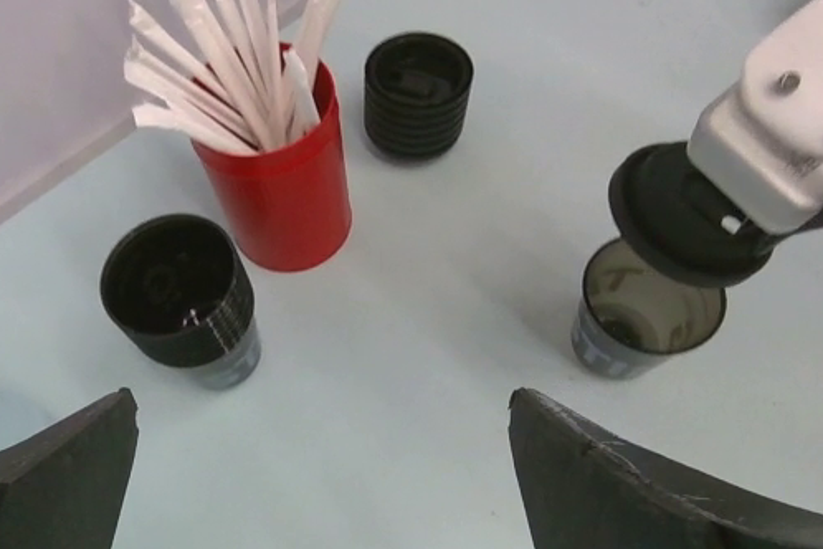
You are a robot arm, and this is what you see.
Sideways adjustment for the red cup at pixel (283, 195) (m)? Format: JSON Positive means left. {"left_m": 0.029}
With 0.13 meters more along my pointing direction, would I still be short of the red cup at pixel (283, 195)? Format: JSON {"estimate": true}
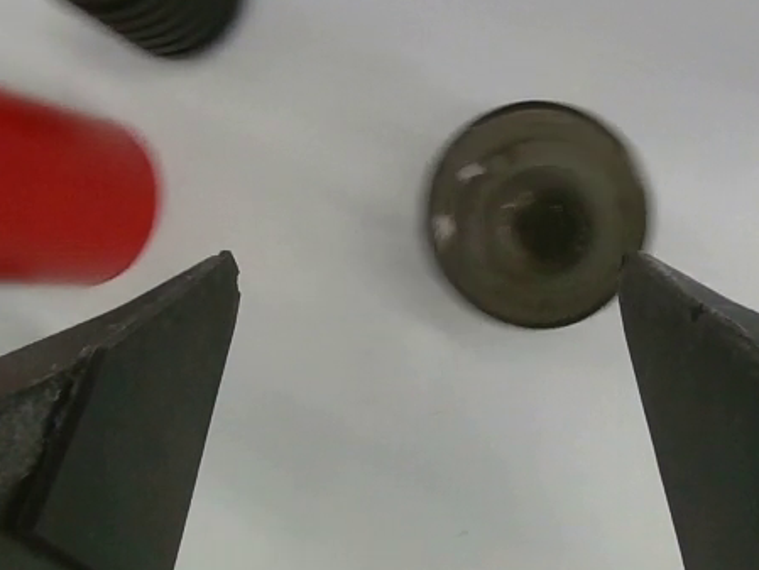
Sideways adjustment for the red cup at pixel (24, 188) (m)? Format: JSON Count left as positive. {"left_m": 0.187}
With 0.21 meters more along my pointing direction, would I still be short of the red cup at pixel (24, 188)? Format: JSON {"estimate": false}
